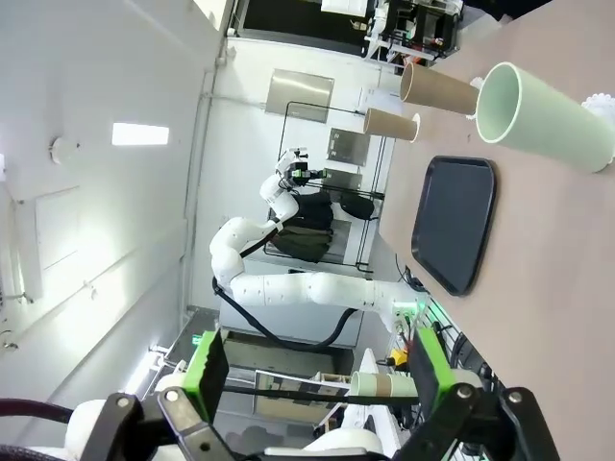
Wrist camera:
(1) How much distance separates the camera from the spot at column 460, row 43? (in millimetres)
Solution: 2488
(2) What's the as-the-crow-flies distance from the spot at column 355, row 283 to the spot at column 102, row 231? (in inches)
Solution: 86.0
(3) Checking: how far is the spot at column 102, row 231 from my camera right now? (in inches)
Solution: 94.1
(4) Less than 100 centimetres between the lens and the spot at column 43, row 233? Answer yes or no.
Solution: No
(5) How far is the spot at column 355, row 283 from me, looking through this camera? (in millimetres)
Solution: 1134
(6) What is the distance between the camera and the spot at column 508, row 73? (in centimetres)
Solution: 28.8
